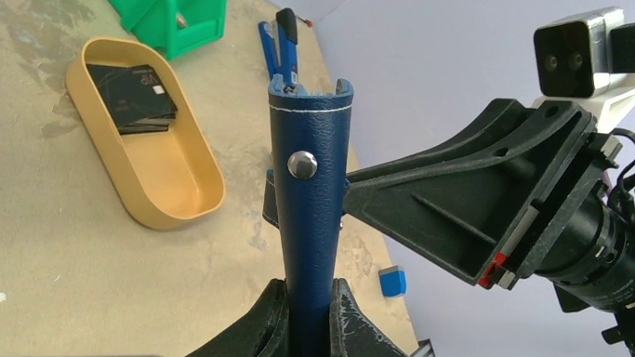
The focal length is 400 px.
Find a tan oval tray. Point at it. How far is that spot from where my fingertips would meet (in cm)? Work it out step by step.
Where the fingertips would meet: at (313, 288), depth ≈ 14.8 cm
Tan oval tray: at (162, 167), depth ≈ 42.3 cm
Forward = object depth − fingertip depth = 42.3 − 14.8 = 27.5 cm
Right of the fingertips ≈ -17.5 cm
Down from the fingertips ≈ -8.1 cm
Total distance = √(forward² + right² + down²) = √(27.5² + (-17.5)² + (-8.1)²) = 33.6 cm
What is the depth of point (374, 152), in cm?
83.1
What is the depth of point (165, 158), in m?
0.430
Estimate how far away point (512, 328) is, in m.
0.706
